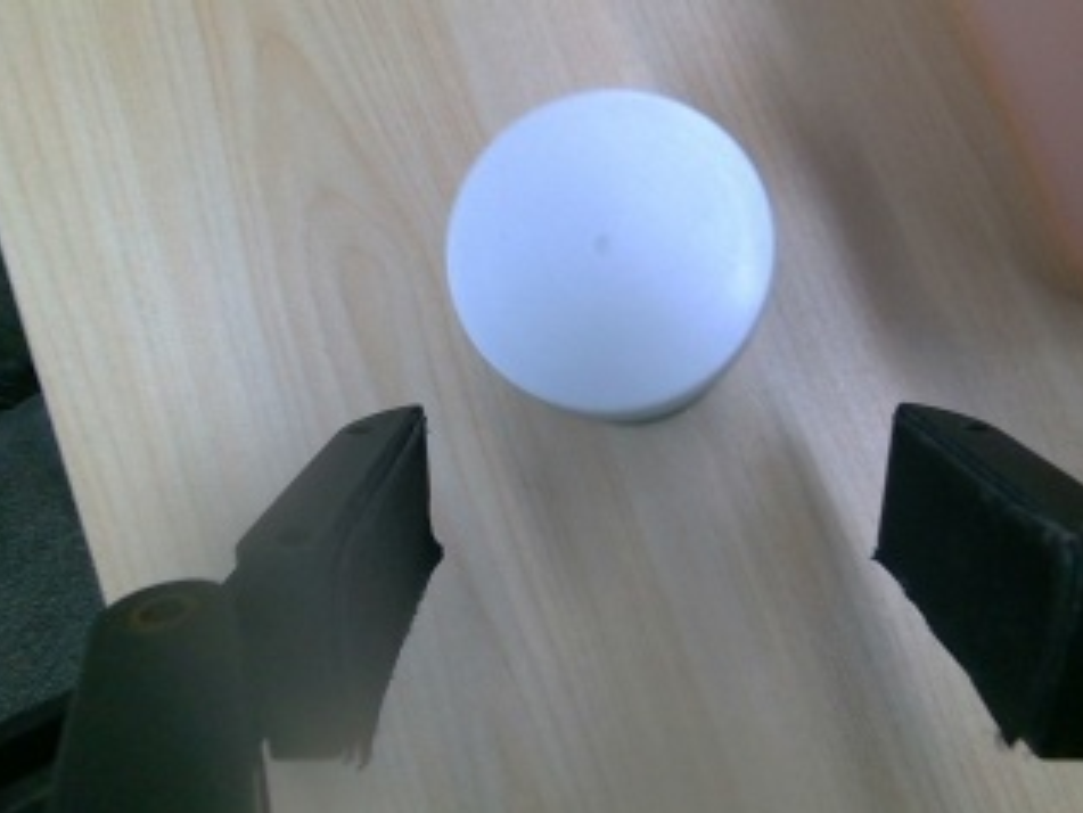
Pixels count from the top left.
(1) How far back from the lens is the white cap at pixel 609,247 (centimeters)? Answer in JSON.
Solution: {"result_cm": 8.9}
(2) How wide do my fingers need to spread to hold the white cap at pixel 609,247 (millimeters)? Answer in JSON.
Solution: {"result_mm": 39}
